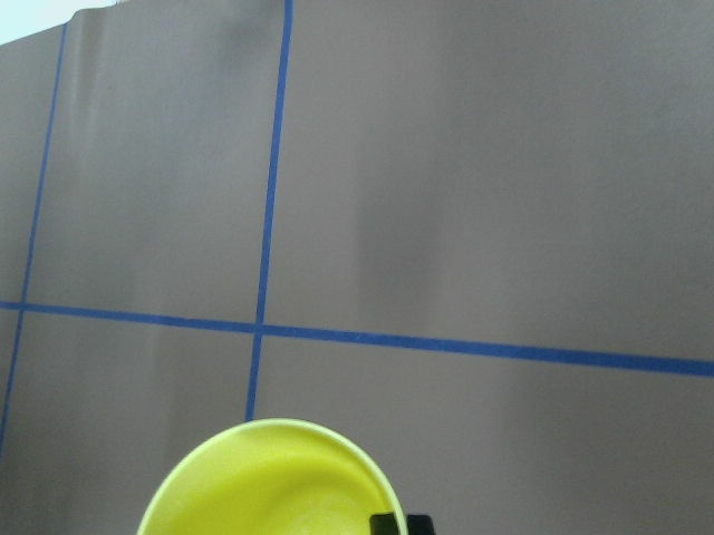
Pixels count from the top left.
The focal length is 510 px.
### For this image, determine the depth of the point at (156, 29). [cm]
About 63.0 centimeters

### i need the depth for the point at (225, 326)
[cm]
About 51.5 centimeters

### Which of the two, the point at (513, 173) or the point at (233, 445), is further from the camera?
The point at (513, 173)

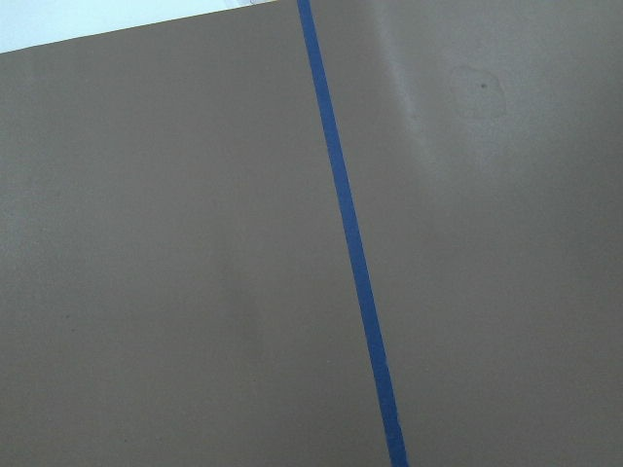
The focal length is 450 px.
### For this image, determine the depth of the point at (329, 150). [cm]
About 33.7 centimeters

### i need the depth for the point at (261, 131)
[cm]
About 34.5 centimeters

### Which of the two, the point at (604, 368) or the point at (334, 47), is further from the camera?
The point at (334, 47)

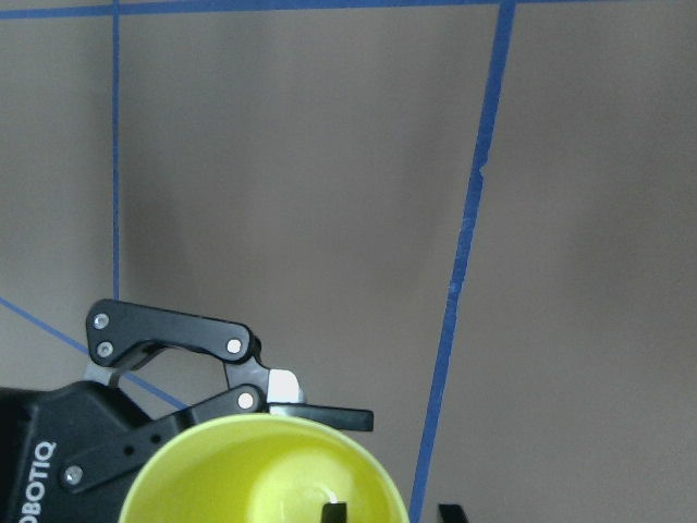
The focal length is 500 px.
### For this image, determine the depth of the point at (290, 360). [cm]
About 44.3 centimeters

### i need the depth for the point at (134, 493)
[cm]
About 13.7 centimeters

### Which of the two, the point at (248, 505) or the point at (414, 455), is further from the camera?
The point at (414, 455)

